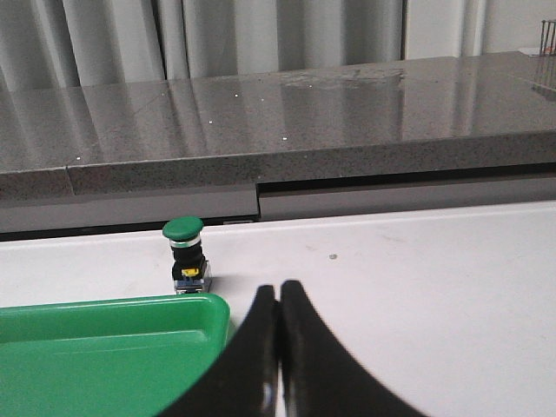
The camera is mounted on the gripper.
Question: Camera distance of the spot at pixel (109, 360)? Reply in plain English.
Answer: I'd say 364 millimeters.

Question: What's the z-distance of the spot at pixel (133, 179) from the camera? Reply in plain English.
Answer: Depth: 528 millimeters.

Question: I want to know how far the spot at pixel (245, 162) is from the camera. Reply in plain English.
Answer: Approximately 518 millimeters.

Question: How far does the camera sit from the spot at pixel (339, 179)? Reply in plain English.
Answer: I'd estimate 551 millimeters.

